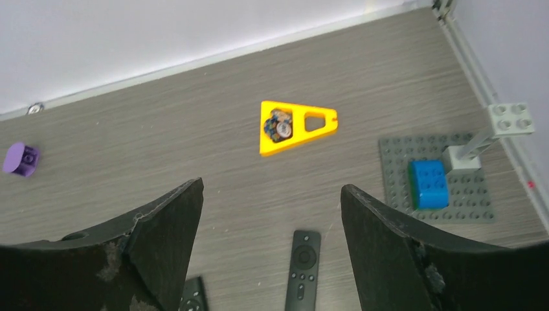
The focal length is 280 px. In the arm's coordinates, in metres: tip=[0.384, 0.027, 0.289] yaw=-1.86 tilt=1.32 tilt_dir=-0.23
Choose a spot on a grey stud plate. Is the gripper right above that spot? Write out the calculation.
Grey stud plate: pixel (464, 201)
Going straight down, the gripper lands at: (316, 247)
Offset right in the image ≈ 0.197 m
Offset up in the image ≈ 0.053 m
Image right, in the arm's axes = (cos(yaw), sin(yaw)) = (cos(-1.86), sin(-1.86)) = (-0.285, -0.958)
Image up, in the arm's axes = (-sin(yaw), cos(yaw)) = (0.958, -0.285)
Move = offset right × image right + offset up × image up = 0.197 × (-0.285, -0.958) + 0.053 × (0.958, -0.285) = (-0.005, -0.204) m
Goal = tip + move = (0.384, 0.027) + (-0.005, -0.204) = (0.379, -0.177) m
Distance to move = √((-0.005)² + (-0.204)²) = 0.204 m
Lined up (within 0.02 m)? 0.204 ≥ 0.02, so no
